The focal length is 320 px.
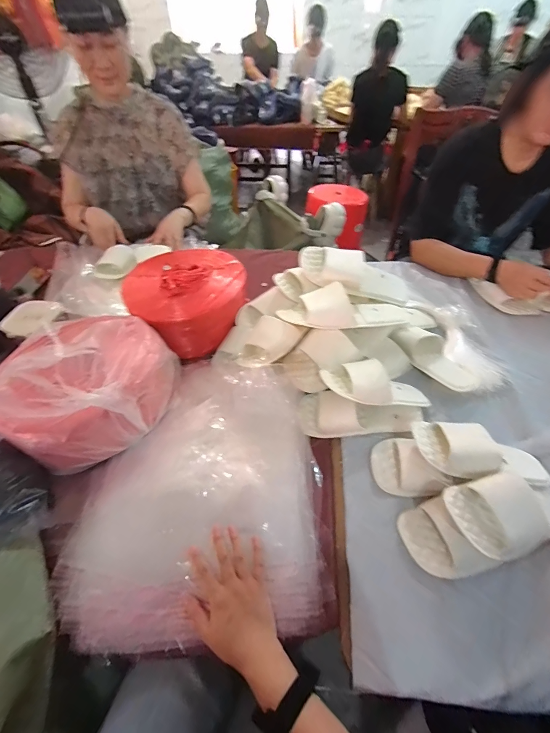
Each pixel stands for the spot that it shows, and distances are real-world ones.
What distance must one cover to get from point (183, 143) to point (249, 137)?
1358mm

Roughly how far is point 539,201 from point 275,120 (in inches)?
78.78

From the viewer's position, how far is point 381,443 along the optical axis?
1.885 ft

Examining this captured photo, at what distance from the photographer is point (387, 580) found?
0.46 meters

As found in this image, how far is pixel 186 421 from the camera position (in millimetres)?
601

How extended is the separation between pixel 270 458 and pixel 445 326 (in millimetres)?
525

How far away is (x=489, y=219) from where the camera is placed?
3.282 feet

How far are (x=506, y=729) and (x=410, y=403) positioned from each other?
0.55 metres

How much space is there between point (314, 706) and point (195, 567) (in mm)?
206

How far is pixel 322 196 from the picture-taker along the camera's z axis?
1.27 m

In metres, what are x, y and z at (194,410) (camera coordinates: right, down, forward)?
(-0.155, 0.084, 0.615)

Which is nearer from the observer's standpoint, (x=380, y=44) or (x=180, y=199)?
(x=180, y=199)

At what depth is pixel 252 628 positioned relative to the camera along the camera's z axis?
1.309 ft

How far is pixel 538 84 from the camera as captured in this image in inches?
28.91

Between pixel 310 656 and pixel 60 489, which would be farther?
pixel 310 656

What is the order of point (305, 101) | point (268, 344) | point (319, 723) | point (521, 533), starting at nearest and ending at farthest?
1. point (319, 723)
2. point (521, 533)
3. point (268, 344)
4. point (305, 101)

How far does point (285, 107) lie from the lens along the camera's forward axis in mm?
2210

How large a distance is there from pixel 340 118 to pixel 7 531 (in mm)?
2684

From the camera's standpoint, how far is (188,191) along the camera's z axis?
1103mm

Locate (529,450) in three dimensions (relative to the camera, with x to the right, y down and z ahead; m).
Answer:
(0.444, 0.147, 0.563)

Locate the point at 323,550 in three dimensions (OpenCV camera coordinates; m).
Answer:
(0.073, 0.276, 0.483)

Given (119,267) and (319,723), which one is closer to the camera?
(319,723)

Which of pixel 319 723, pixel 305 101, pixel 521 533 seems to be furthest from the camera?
pixel 305 101
